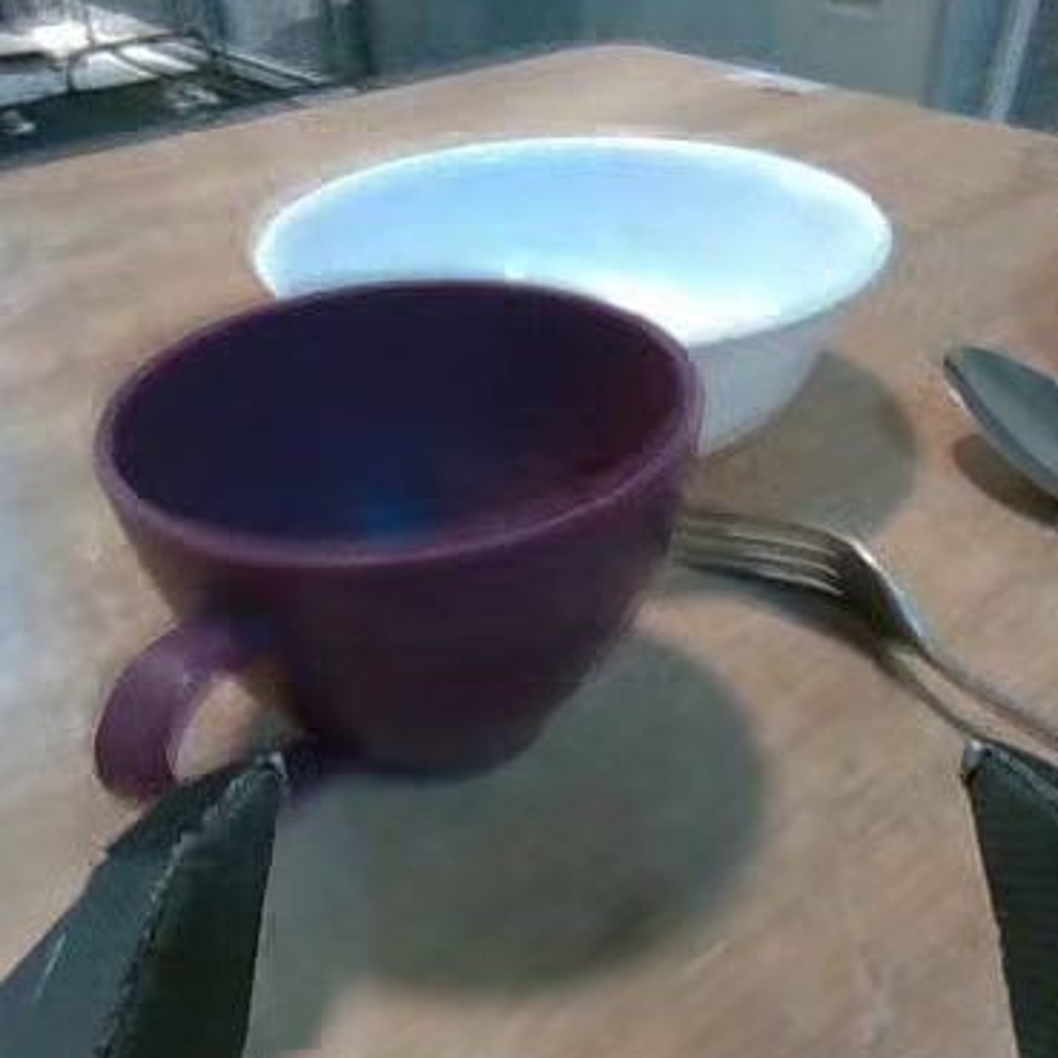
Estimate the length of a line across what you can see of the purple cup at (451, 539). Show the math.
True size ≈ 8.0 cm
Opposite edges: (130, 539), (666, 539)
Size in the image = 666 - 130 = 536 px
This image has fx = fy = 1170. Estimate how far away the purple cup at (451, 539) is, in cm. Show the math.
Depth = focal length · true size / size in the image = 1170 · 8.0 / 536 = 17.5 cm
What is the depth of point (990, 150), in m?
0.499
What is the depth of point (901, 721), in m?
0.218
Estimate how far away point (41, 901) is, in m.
0.192
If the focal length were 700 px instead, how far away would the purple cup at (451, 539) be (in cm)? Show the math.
Depth = focal length · true size / size in the image = 700 · 8.0 / 536 = 10.4 cm
